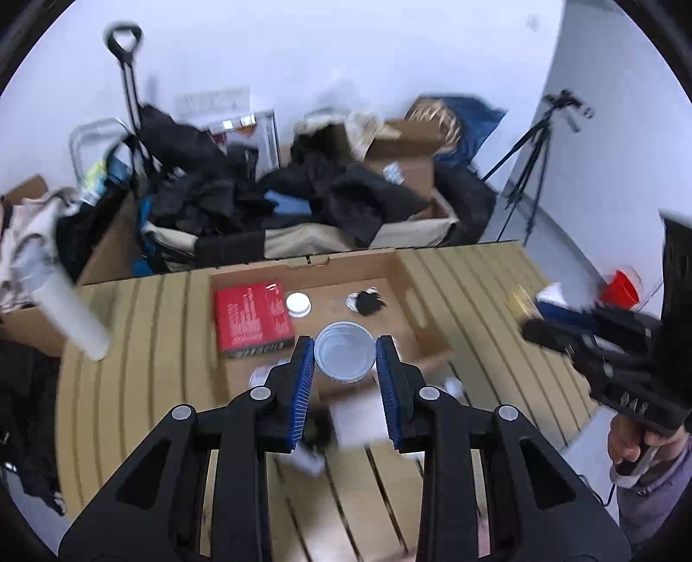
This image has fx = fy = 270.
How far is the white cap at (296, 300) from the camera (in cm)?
42.6
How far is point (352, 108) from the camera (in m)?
0.770
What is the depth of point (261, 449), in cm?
6.0
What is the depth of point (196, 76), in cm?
55.1
